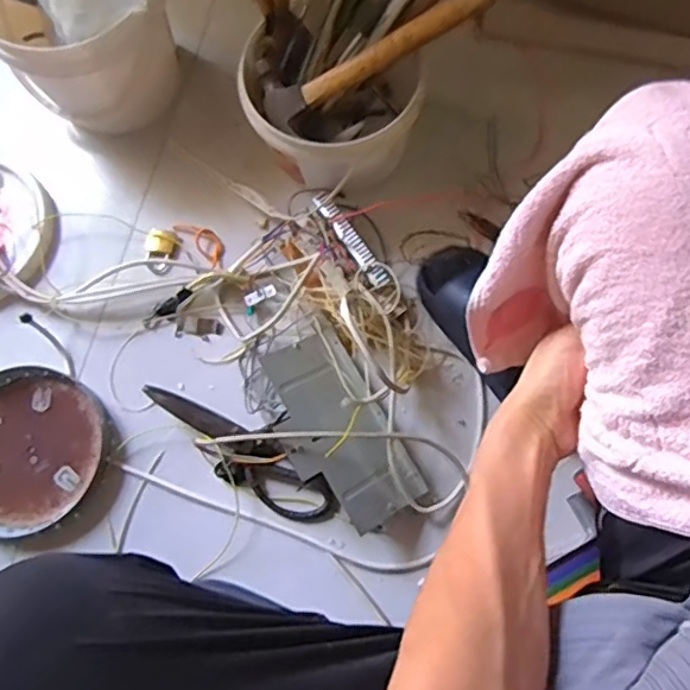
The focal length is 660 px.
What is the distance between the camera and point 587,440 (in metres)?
0.457

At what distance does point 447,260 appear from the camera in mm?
821

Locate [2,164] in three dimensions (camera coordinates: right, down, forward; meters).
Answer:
(-0.479, -0.255, 0.934)

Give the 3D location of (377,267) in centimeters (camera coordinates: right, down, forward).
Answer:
(4.1, -9.9, 83.2)

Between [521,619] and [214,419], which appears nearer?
[521,619]

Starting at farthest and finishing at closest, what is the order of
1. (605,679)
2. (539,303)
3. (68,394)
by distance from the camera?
(68,394), (539,303), (605,679)

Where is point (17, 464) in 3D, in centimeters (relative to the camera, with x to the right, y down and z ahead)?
(-40.4, 14.6, 85.4)

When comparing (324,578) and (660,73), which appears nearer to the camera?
(324,578)

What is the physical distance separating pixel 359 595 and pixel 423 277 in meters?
0.388

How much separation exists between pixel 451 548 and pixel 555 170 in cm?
24.6

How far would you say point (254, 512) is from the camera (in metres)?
0.820

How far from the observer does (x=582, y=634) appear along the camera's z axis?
1.345ft

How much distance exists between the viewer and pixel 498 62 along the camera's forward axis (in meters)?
0.906

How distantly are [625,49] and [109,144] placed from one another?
29.38 inches

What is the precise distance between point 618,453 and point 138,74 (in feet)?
2.442

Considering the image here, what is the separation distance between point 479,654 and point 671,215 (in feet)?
0.858

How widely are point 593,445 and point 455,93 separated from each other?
61.0cm

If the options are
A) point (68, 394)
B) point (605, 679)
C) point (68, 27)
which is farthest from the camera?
point (68, 394)

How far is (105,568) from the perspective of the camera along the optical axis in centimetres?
42.4

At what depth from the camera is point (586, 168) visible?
390 mm

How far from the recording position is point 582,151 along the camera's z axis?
390 millimetres

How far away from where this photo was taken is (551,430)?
1.573 ft
